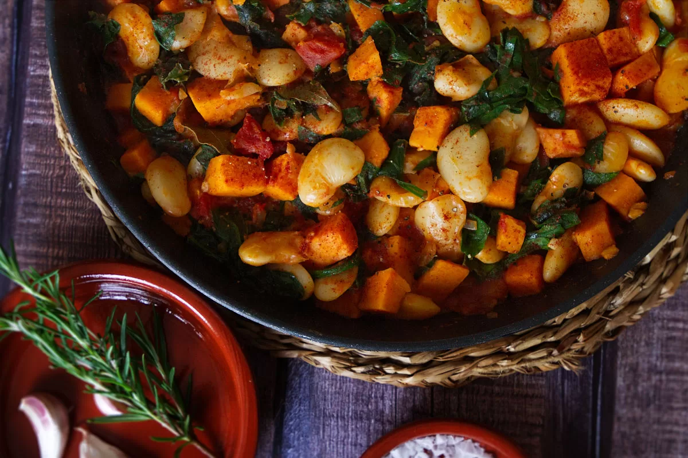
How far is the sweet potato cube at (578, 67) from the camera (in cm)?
61.6
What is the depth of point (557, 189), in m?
0.620
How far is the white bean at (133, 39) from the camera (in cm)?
61.8
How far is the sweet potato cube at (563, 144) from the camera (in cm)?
61.9
